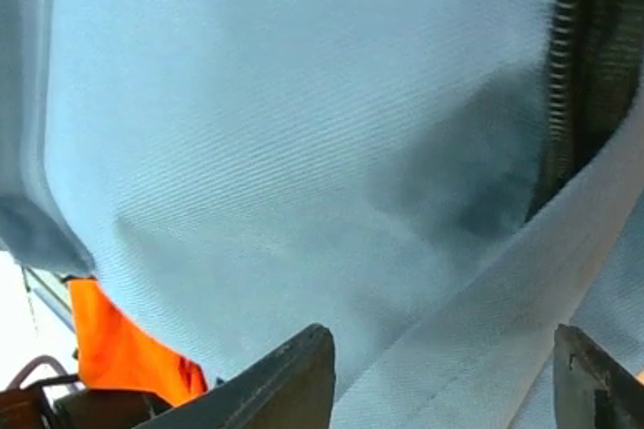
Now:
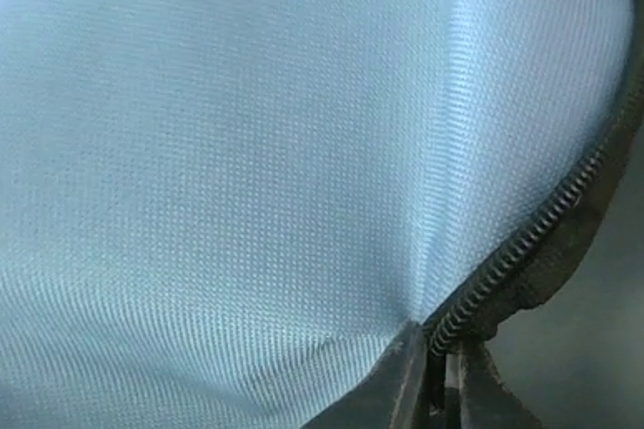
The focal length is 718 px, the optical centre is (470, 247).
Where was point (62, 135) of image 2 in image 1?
out of view
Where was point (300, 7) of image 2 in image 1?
out of view
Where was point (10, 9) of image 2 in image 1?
out of view
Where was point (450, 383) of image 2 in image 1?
on the gripper
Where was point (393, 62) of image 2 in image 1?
out of view
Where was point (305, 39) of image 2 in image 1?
out of view
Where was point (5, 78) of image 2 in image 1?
out of view
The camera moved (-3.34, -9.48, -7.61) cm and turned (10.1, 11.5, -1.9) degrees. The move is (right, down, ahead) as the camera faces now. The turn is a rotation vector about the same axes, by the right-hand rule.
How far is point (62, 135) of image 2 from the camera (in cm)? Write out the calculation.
Match in image 1: out of view, so can't triangulate
Estimated depth ~ 14.8 cm
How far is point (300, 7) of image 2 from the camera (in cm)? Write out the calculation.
Match in image 1: out of view, so can't triangulate
Estimated depth ~ 15.0 cm
